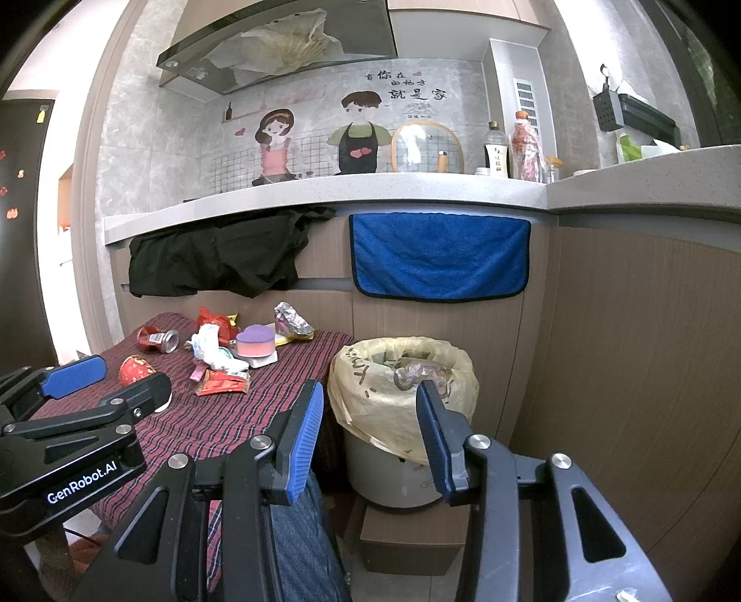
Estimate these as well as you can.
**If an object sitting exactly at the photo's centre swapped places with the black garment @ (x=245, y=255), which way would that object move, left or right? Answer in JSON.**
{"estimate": "left"}

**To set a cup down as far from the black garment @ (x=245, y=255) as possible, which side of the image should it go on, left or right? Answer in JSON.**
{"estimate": "right"}

